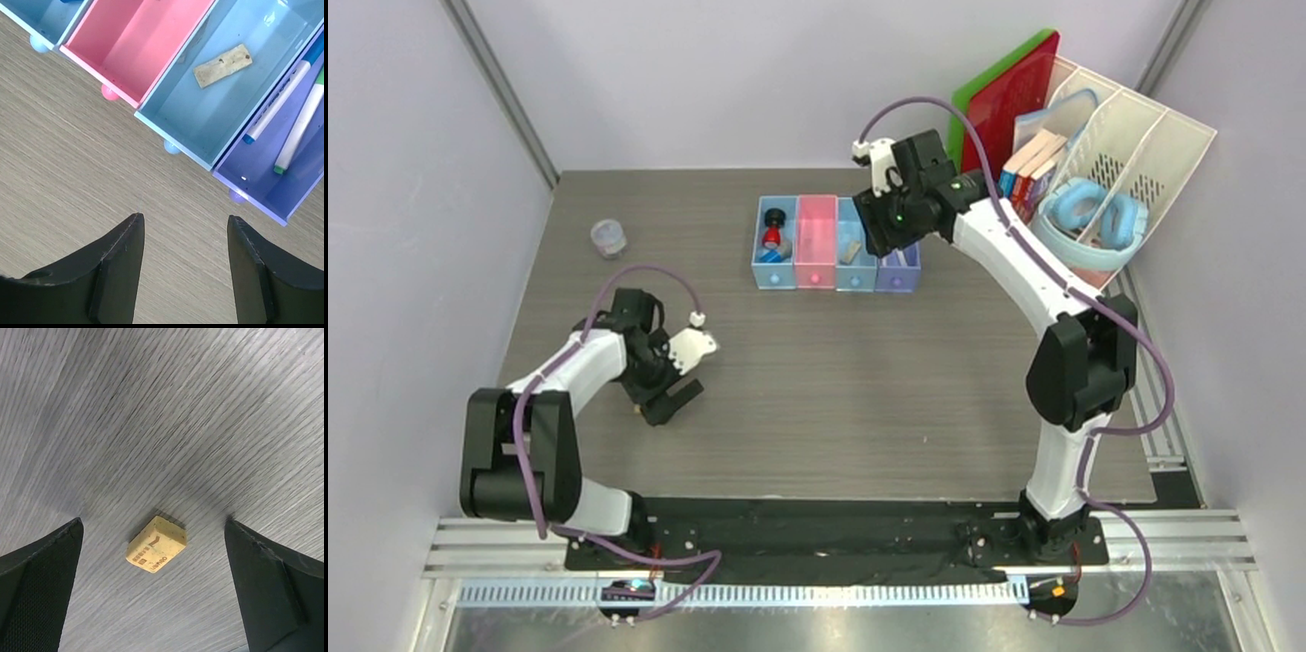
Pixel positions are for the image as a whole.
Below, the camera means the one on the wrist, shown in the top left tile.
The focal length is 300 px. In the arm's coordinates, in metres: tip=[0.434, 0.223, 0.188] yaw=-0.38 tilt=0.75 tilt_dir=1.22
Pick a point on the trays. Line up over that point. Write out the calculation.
Trays: pixel (143, 38)
Where the gripper would land: (192, 181)
Error right in the image ≈ -0.047 m
Error up in the image ≈ 0.140 m
Image right, in the arm's axes = (cos(yaw), sin(yaw)) = (cos(-0.38), sin(-0.38)) = (0.929, -0.371)
Image up, in the arm's axes = (-sin(yaw), cos(yaw)) = (0.371, 0.929)
Move = error right × image right + error up × image up = -0.047 × (0.929, -0.371) + 0.140 × (0.371, 0.929) = (0.008, 0.147) m
Target = tip + move = (0.434, 0.223) + (0.008, 0.147) = (0.442, 0.370) m
Distance to move = √(0.008² + 0.147²) = 0.147 m
Lined up before the move (within 0.02 m)? 0.147 ≥ 0.02, so no
